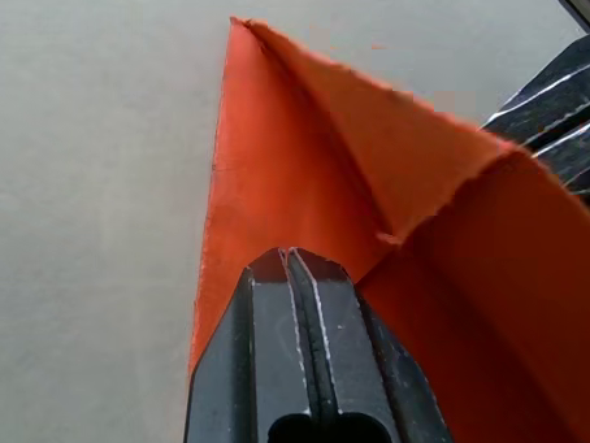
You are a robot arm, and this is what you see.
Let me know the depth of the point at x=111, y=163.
Relative to the camera, the point at x=111, y=163 sits at a depth of 11.0 cm.

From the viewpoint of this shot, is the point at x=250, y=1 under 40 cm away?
yes

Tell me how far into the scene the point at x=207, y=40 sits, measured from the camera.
From the viewpoint of this photo, the point at x=207, y=40 is 13.9 cm away.

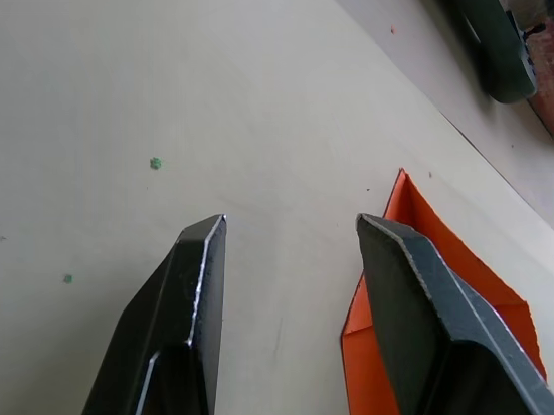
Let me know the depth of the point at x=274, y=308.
Relative to the camera, the point at x=274, y=308 sits at a depth of 12.5 cm.

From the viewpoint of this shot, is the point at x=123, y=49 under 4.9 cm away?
no

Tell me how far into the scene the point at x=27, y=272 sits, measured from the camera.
From the viewpoint of this photo, the point at x=27, y=272 is 8.5 cm away.

